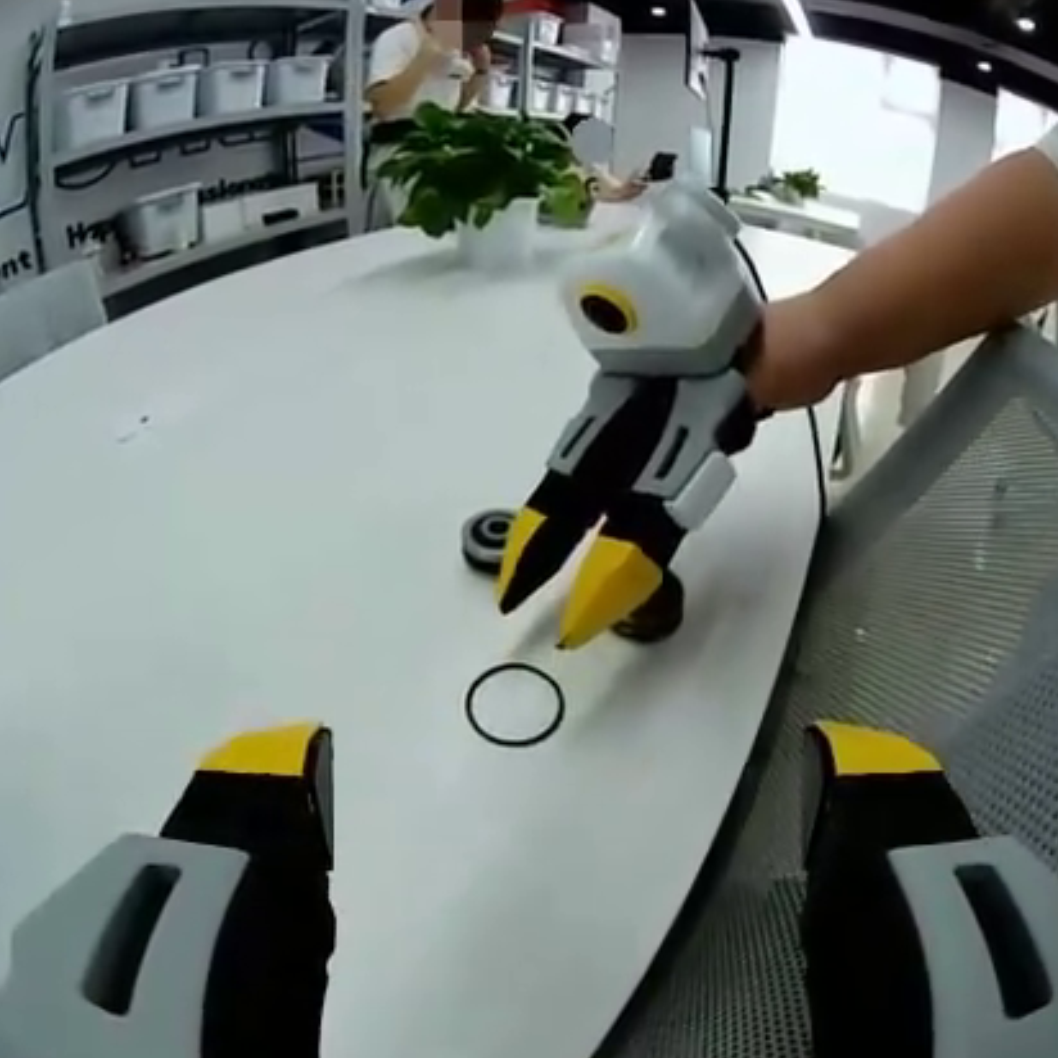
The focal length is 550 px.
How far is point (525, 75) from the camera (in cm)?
276.6
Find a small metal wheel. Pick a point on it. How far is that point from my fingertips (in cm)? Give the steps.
Where the fingertips would meet: pixel (605, 740), depth ≈ 11.6 cm
Small metal wheel: pixel (661, 615), depth ≈ 26.0 cm
Forward = object depth - fingertip depth = 26.0 - 11.6 = 14.4 cm
Right of the fingertips ≈ 3.1 cm
Down from the fingertips ≈ 0.5 cm
Distance = √(forward² + right² + down²) = √(14.4² + 3.1² + 0.5²) = 14.7 cm
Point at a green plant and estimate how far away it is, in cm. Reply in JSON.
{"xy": [460, 165], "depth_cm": 75.1}
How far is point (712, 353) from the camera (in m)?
0.22
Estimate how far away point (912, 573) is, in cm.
26.1
